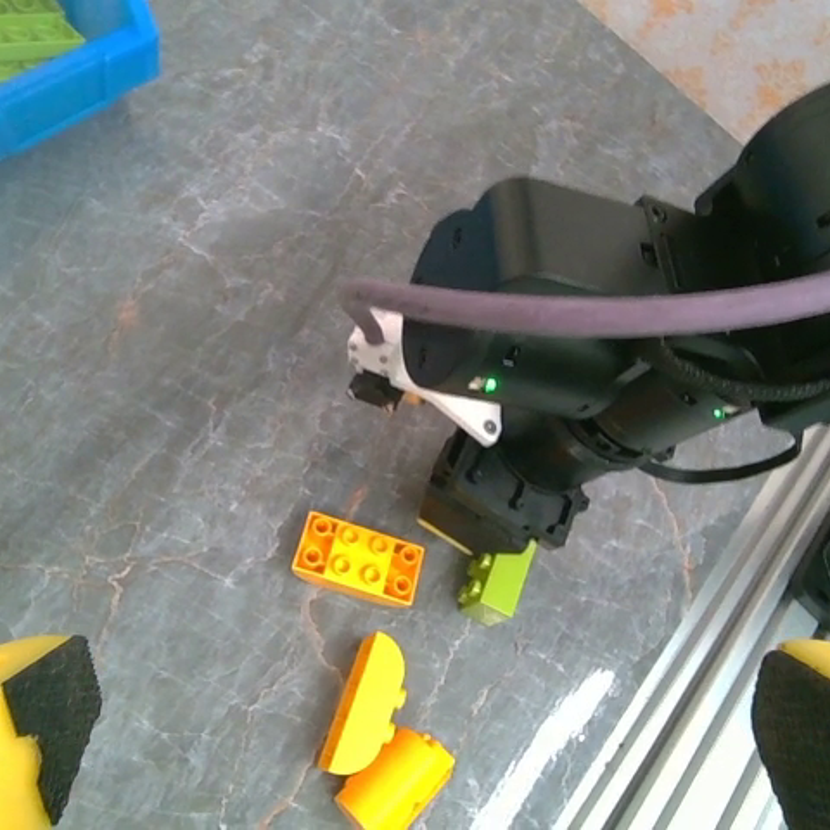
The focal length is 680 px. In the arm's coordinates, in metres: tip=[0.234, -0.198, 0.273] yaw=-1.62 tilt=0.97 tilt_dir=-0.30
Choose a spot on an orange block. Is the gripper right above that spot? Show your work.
Orange block: at (396, 780)
Spot straight below the gripper: (245, 736)
Gap right in the picture ≈ 0.063 m
Gap up in the picture ≈ -0.019 m
Picture right, in the arm's axes = (cos(yaw), sin(yaw)) = (cos(-1.62), sin(-1.62)) = (-0.049, -0.999)
Picture up, in the arm's axes = (-sin(yaw), cos(yaw)) = (0.999, -0.049)
Move = gap right × picture right + gap up × picture up = 0.063 × (-0.049, -0.999) + (-0.019) × (0.999, -0.049) = (-0.022, -0.062) m
New position = tip + move = (0.234, -0.198) + (-0.022, -0.062) = (0.212, -0.260) m
Length of the move = √((-0.022)² + (-0.062)²) = 0.066 m
Lined up (within 0.02 m)? 0.066 ≥ 0.02, so no
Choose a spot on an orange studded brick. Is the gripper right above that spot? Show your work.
Orange studded brick: at (358, 561)
Spot straight below the gripper: (245, 736)
Gap right in the picture ≈ 0.046 m
Gap up in the picture ≈ 0.081 m
Picture right, in the arm's axes = (cos(yaw), sin(yaw)) = (cos(-1.62), sin(-1.62)) = (-0.049, -0.999)
Picture up, in the arm's axes = (-sin(yaw), cos(yaw)) = (0.999, -0.049)
Move = gap right × picture right + gap up × picture up = 0.046 × (-0.049, -0.999) + 0.081 × (0.999, -0.049) = (0.079, -0.050) m
New position = tip + move = (0.234, -0.198) + (0.079, -0.050) = (0.313, -0.248) m
Length of the move = √(0.079² + (-0.050)²) = 0.093 m
Lined up (within 0.02 m)? 0.093 ≥ 0.02, so no
